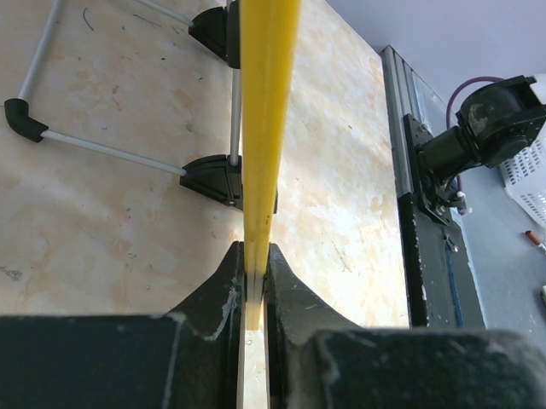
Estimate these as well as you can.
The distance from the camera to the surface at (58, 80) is 8 inches.
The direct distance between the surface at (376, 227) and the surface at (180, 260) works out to 9 inches.
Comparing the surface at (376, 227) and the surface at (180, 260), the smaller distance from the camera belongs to the surface at (180, 260).
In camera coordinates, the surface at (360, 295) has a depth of 13 inches.
